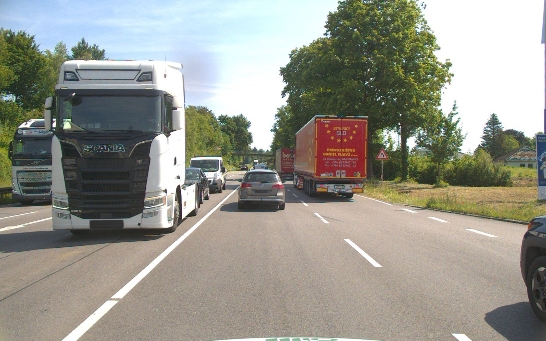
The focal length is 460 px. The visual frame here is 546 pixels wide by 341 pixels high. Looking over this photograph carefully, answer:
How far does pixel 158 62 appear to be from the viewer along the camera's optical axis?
10053 millimetres

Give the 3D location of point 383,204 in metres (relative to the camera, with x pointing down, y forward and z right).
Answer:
(1.57, 20.72, 4.80)

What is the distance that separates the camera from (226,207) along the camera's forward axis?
703 inches

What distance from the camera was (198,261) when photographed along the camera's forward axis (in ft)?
24.7

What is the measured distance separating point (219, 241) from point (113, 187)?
2.46 m

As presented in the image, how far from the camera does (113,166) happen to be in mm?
9493

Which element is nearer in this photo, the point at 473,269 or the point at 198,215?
the point at 473,269

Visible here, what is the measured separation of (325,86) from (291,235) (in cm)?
2952

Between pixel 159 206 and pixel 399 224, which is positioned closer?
pixel 159 206

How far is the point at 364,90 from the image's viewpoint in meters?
37.1

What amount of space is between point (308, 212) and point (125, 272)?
33.1 ft

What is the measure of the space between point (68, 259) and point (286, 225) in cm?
625

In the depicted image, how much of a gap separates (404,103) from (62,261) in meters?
33.5

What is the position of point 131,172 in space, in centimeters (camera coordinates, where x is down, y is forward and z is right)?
(9, 948, -301)

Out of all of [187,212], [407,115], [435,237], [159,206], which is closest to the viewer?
[159,206]

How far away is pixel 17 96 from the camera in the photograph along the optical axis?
56005 millimetres

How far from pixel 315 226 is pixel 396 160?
37.3 m

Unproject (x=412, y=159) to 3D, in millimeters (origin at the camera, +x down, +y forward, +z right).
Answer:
(-955, 54511, 16022)

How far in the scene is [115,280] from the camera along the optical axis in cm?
611

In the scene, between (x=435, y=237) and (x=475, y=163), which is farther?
(x=475, y=163)

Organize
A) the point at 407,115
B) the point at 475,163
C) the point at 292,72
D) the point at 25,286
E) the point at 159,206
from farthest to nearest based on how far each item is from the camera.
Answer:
the point at 292,72 → the point at 475,163 → the point at 407,115 → the point at 159,206 → the point at 25,286

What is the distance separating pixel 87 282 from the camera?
6.00 metres

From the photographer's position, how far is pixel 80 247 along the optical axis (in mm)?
8785
